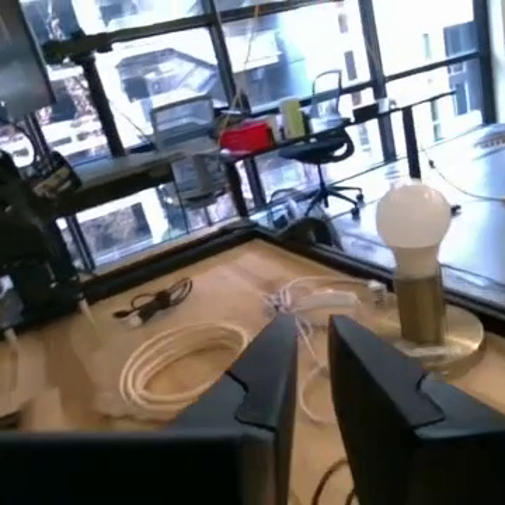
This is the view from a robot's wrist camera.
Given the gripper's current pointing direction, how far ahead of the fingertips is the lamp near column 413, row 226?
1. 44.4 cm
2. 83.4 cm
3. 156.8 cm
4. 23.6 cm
4
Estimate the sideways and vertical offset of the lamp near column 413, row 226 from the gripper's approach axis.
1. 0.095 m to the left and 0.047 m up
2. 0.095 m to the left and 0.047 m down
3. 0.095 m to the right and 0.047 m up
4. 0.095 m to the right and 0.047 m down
4
